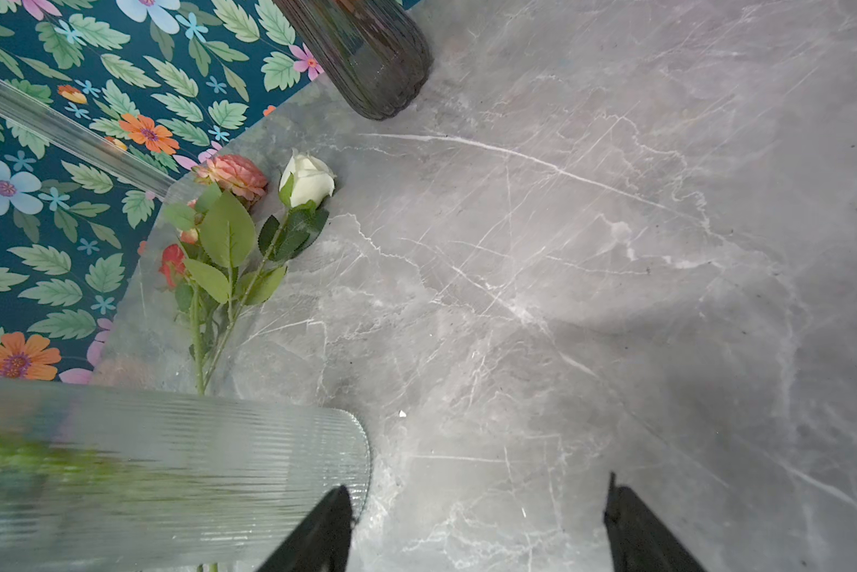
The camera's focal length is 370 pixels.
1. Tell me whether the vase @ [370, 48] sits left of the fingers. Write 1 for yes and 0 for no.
1
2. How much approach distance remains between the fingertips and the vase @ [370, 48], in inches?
The vase @ [370, 48] is 13.2 in ahead.
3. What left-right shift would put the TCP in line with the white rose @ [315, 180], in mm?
159 mm to the left, more or less.
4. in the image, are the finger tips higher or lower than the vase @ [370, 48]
In the image, the finger tips appear lower than the vase @ [370, 48].
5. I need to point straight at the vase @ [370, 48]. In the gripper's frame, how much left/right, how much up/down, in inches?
Move the gripper 3.7 in to the left and 5.0 in up.
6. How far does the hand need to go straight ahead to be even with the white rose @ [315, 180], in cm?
Close to 32.1 cm.
